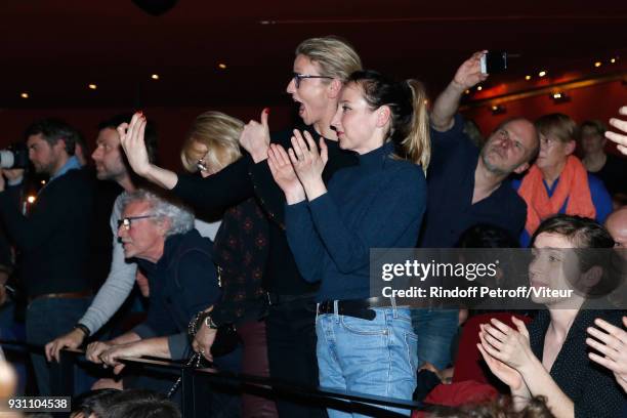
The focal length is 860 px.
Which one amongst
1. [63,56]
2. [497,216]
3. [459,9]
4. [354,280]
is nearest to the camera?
[354,280]

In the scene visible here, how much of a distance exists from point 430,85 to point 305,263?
375 inches

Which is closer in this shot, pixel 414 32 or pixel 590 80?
pixel 414 32

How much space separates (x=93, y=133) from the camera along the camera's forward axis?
47.3 ft

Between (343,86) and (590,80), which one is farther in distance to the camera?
(590,80)

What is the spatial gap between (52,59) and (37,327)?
6.53 meters

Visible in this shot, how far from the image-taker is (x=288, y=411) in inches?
99.0

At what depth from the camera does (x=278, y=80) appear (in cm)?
1131

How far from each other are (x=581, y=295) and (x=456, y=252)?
946 mm

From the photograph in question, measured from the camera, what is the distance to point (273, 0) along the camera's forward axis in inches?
276

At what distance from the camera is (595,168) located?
247 inches

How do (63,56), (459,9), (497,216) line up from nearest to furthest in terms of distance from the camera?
(497,216), (459,9), (63,56)

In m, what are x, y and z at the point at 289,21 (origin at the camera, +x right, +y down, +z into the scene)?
(-0.22, -1.69, 7.75)

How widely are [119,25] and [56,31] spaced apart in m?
0.69

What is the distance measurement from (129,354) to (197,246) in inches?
17.7

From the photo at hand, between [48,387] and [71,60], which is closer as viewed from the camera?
[48,387]

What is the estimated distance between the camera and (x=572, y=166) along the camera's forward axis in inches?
167

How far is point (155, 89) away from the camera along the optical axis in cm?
1223

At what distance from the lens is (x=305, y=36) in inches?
333

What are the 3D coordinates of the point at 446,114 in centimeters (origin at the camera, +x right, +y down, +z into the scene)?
(53, -38, 343)

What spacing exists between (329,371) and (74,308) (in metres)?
1.99

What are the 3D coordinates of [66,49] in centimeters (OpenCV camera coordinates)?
(-262, -169, 915)

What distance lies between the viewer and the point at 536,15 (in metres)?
7.42
